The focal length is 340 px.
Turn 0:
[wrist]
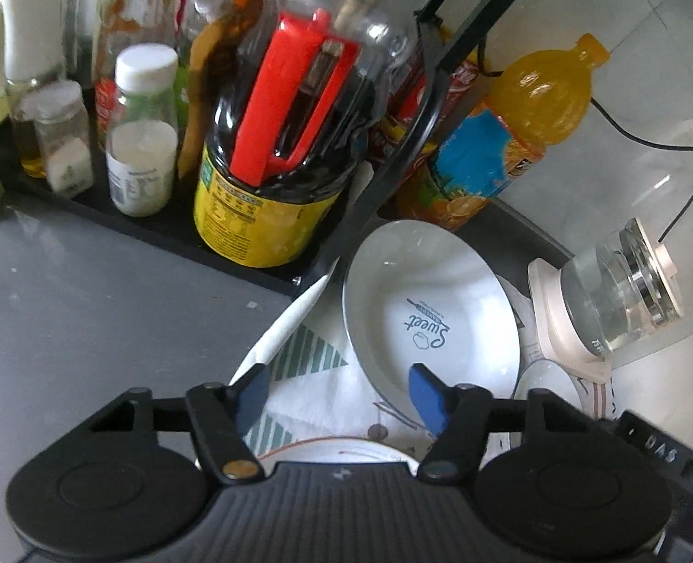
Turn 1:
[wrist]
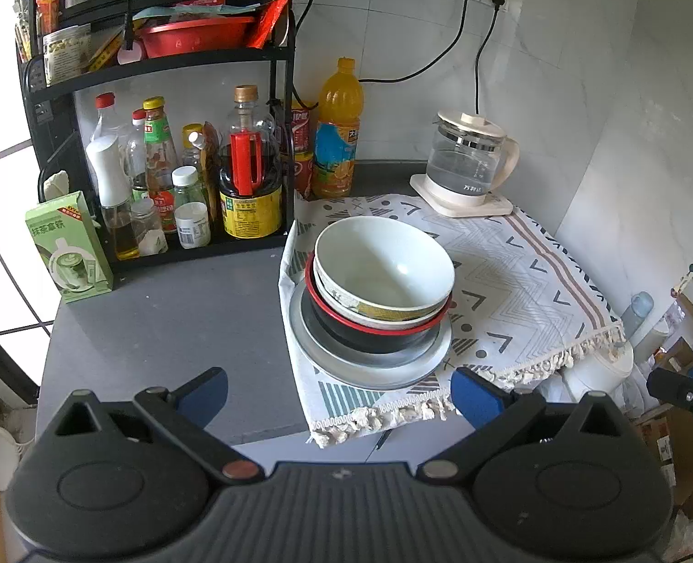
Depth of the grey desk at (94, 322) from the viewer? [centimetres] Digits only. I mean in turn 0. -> 18.9
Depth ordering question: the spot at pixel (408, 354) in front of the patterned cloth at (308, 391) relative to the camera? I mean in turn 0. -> No.
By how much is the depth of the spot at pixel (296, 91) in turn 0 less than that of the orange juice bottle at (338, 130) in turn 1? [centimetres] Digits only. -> 41.9
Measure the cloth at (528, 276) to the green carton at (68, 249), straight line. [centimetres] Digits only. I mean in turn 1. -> 73.7
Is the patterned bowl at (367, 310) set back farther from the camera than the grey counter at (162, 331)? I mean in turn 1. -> No.
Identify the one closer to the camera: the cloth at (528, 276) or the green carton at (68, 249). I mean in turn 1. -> green carton
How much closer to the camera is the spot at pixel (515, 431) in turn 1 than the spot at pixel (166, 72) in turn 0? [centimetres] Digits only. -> 7.5
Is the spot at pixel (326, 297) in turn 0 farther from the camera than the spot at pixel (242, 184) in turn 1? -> No.
